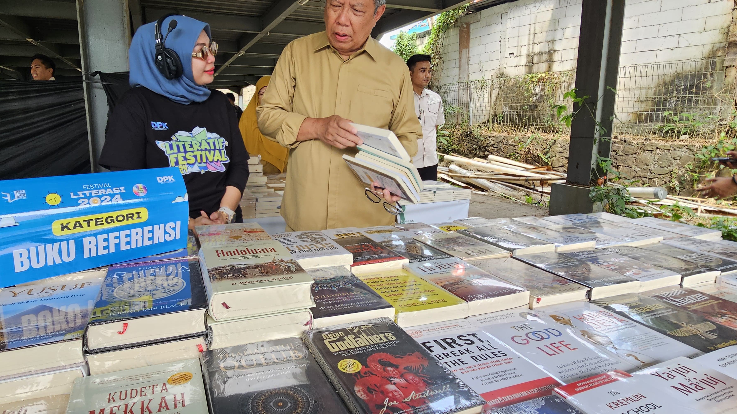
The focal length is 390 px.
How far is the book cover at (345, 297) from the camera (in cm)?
90.3
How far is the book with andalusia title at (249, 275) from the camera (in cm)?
79.8
